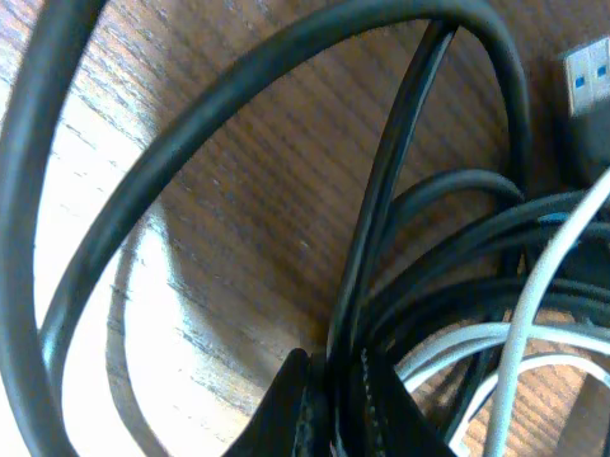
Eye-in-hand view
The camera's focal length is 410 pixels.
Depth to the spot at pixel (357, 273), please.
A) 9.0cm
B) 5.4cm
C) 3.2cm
A
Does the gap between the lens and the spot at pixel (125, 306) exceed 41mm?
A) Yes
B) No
A
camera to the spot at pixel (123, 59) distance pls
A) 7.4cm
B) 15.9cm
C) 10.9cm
A
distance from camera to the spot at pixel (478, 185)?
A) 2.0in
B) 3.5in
B
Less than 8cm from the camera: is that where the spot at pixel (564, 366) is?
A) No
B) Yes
A
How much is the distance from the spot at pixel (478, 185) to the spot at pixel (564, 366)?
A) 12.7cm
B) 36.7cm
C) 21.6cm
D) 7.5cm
D
